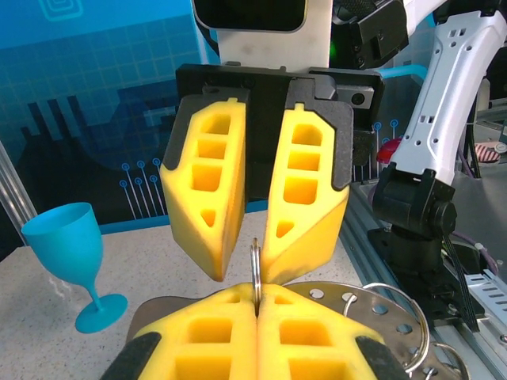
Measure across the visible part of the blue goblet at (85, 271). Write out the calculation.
True size ≈ 18.2 cm
Edges: (51, 210), (114, 322)
Size in the image = √((114 - 51)² + (322 - 210)²) = 129 px
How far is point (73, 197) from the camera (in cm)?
72.6
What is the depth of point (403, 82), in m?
0.64
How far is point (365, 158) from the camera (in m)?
0.15
